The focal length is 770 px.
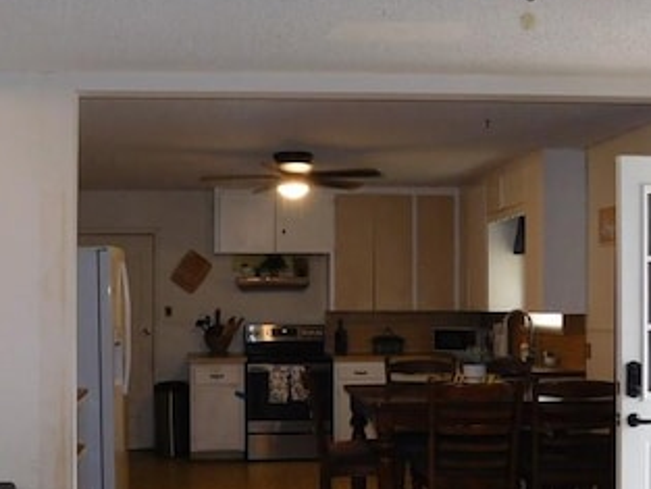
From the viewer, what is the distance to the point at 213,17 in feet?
8.99

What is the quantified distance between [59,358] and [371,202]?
4.14 metres

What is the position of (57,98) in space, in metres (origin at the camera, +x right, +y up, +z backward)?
(-1.16, 0.62, -3.33)

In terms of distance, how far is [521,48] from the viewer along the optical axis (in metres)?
3.15

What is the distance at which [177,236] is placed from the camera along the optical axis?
7008 millimetres

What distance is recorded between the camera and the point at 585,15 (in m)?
2.80

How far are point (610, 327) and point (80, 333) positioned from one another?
10.8ft

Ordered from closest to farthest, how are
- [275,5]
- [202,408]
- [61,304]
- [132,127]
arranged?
[275,5] → [61,304] → [132,127] → [202,408]

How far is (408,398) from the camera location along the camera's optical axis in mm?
3843

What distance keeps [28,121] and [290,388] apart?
12.3ft

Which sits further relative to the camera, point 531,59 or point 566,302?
point 566,302

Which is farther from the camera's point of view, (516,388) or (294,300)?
(294,300)

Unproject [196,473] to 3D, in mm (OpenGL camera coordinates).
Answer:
(-1027, -1820, -5966)

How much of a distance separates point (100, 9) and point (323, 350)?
4699 millimetres

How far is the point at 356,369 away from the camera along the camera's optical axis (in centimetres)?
652

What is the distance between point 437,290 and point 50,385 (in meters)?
4.31

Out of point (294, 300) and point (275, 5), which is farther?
point (294, 300)

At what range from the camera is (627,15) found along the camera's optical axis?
2.81m

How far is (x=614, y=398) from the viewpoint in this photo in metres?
3.56

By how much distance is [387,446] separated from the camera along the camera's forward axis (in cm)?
375

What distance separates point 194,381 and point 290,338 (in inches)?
38.1

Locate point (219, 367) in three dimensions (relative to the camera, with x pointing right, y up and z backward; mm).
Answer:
(-911, -1054, -6498)

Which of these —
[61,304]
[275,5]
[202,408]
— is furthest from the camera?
[202,408]
